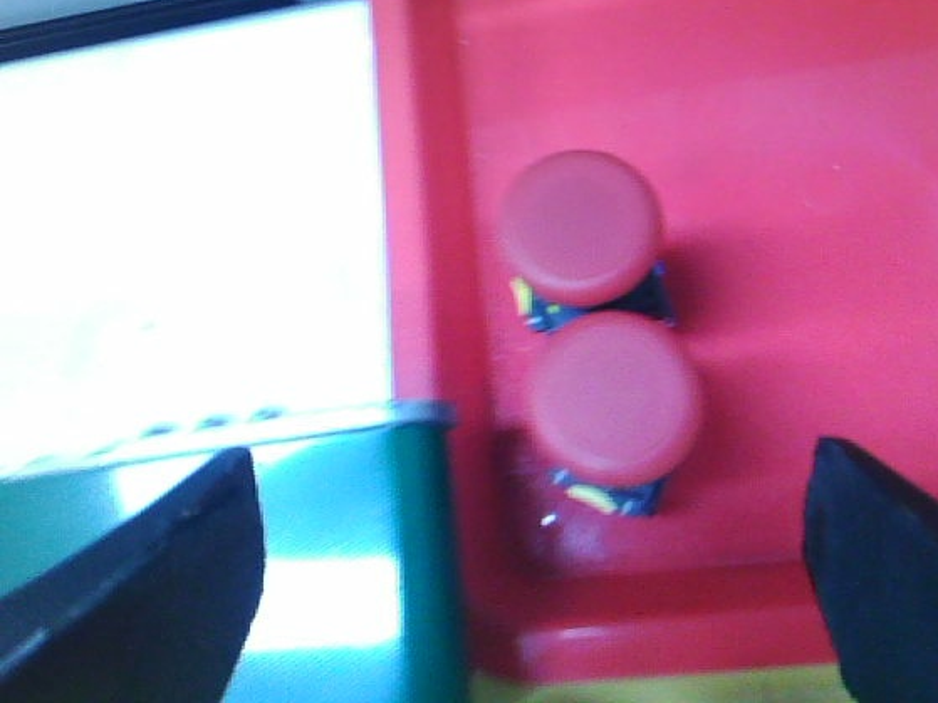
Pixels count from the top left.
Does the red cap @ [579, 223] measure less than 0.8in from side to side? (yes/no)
No.

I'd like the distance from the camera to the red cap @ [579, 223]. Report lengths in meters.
0.185m.

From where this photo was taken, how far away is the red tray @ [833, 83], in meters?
0.269m.

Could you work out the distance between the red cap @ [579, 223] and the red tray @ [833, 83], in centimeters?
13.1cm.

